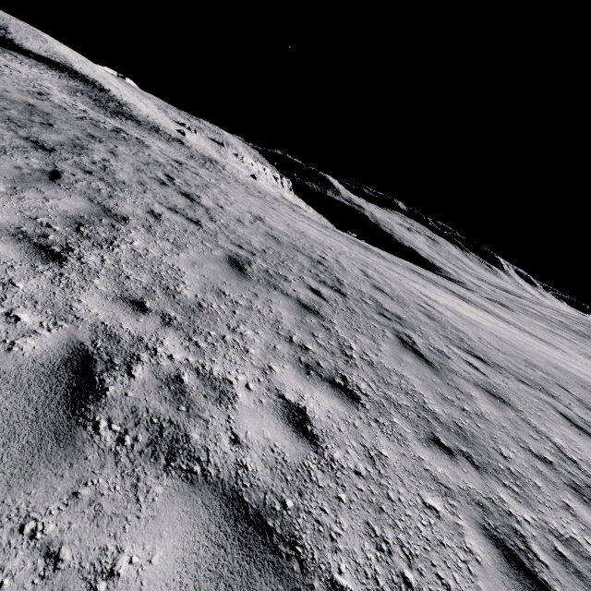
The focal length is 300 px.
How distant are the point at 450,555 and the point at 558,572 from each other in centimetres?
129

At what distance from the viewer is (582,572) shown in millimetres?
2830

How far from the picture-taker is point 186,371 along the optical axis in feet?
9.58

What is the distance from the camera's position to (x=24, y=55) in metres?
71.2

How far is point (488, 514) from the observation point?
2.97 metres

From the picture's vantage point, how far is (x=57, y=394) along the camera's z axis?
7.02ft

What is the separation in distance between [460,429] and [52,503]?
4591mm

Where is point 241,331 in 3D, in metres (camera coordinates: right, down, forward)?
(-0.74, 0.49, 4.04)

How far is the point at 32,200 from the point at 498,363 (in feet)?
36.3

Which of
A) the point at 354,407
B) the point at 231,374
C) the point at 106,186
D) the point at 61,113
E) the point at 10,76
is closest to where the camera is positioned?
the point at 231,374

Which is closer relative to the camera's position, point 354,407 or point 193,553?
point 193,553

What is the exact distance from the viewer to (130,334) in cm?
304

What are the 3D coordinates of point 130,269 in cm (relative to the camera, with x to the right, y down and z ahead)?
(-235, -38, 422)

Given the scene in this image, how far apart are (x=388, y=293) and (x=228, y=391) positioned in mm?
8430

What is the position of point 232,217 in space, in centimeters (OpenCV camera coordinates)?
(-213, -262, 994)

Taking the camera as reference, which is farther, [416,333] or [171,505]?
[416,333]

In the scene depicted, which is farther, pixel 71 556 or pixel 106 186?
pixel 106 186

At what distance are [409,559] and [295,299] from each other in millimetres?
4237

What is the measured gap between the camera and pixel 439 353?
6809 millimetres

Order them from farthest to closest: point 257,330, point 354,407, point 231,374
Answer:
point 257,330
point 354,407
point 231,374

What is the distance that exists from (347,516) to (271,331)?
2.51 m

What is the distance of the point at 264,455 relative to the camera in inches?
96.2

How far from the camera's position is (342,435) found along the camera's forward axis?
3.08 meters
